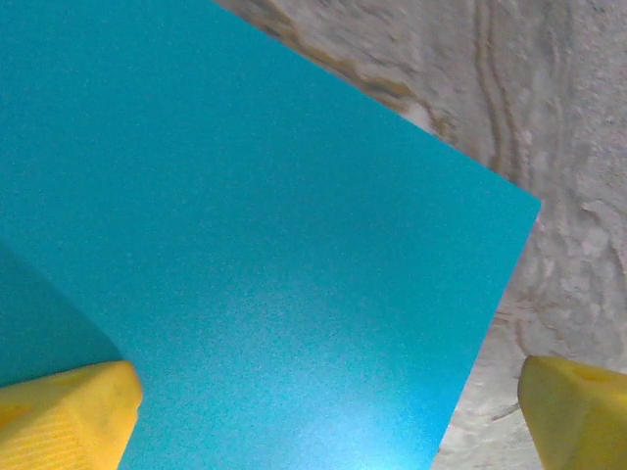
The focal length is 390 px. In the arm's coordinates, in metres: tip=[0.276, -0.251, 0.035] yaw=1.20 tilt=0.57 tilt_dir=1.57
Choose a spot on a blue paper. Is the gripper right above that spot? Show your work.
Blue paper: at (295, 261)
Where the gripper would land: (287, 343)
Offset right in the image: about 0.003 m
Offset up in the image: about 0.024 m
Image right, in the arm's axes = (cos(yaw), sin(yaw)) = (cos(1.20), sin(1.20)) = (0.362, 0.932)
Image up, in the arm's axes = (-sin(yaw), cos(yaw)) = (-0.932, 0.362)
Move = offset right * image right + offset up * image up = 0.003 * (0.362, 0.932) + 0.024 * (-0.932, 0.362) = (-0.021, 0.011) m
Goal = tip + move = (0.276, -0.251) + (-0.021, 0.011) = (0.255, -0.240) m
Distance to move = sqrt((-0.021)^2 + 0.011^2) = 0.024 m
Lined up (within 0.02 m)? 0.024 >= 0.02, so no
